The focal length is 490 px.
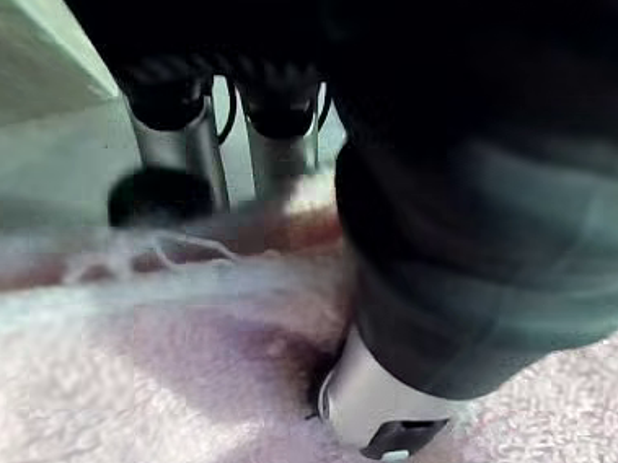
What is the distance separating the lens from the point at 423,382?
7.2 cm

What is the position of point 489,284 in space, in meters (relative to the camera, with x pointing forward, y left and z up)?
(0.060, -0.023, -0.007)

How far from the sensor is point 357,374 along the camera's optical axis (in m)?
0.080

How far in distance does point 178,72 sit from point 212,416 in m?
0.069

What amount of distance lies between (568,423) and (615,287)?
0.042 m

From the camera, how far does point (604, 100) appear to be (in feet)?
0.146

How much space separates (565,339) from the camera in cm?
6.1

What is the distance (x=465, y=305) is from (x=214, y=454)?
0.235ft

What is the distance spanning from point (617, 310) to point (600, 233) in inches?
0.62

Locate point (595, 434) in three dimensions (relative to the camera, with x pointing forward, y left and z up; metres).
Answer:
(0.083, -0.053, -0.038)

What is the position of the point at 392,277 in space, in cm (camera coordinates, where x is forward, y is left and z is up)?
(6.4, -1.1, -0.6)

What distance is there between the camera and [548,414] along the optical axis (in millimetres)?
88

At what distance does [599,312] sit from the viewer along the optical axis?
5.9 centimetres

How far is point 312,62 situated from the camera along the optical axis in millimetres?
80

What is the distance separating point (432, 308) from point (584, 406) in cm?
4.9

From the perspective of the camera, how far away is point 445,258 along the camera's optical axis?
6.1 centimetres

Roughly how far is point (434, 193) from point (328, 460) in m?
0.073

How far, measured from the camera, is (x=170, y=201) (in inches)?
4.74
